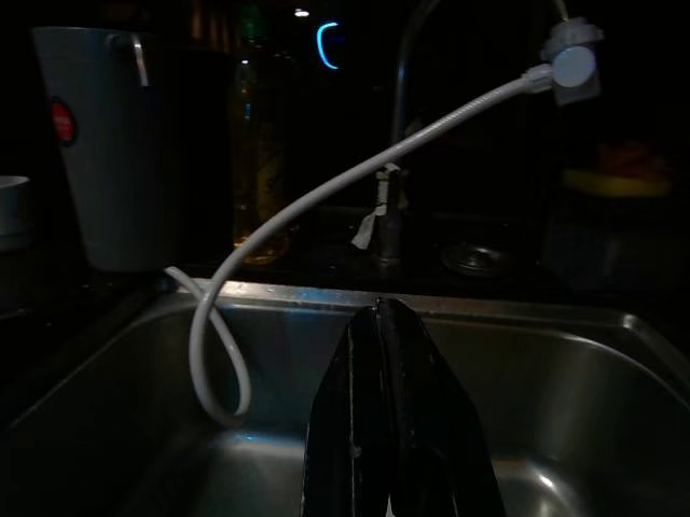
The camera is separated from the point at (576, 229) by 45.5cm.
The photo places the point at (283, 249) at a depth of 52.7cm.
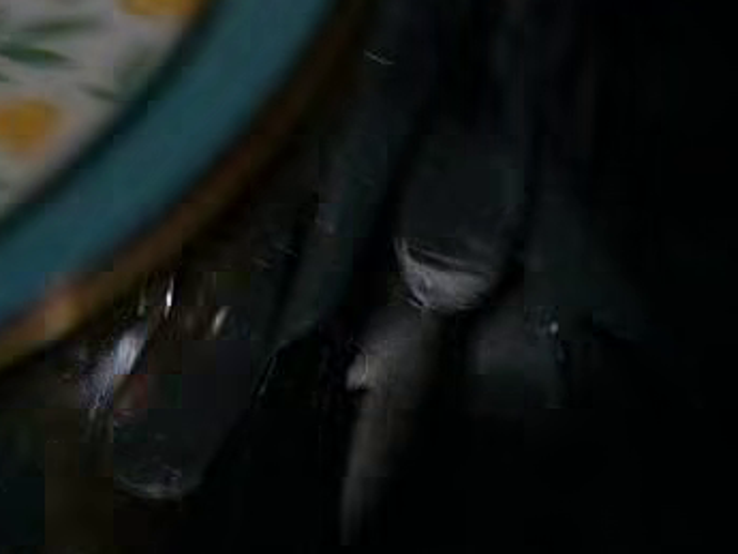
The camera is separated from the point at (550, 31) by 15.0cm.
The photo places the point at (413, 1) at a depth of 14.7cm.
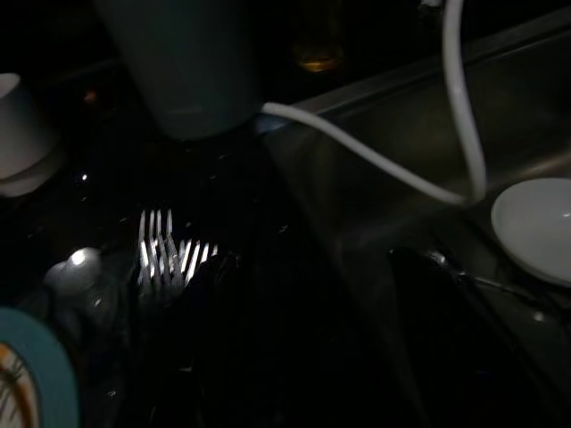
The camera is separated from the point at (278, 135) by 35.8cm.
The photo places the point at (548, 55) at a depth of 40.7cm.
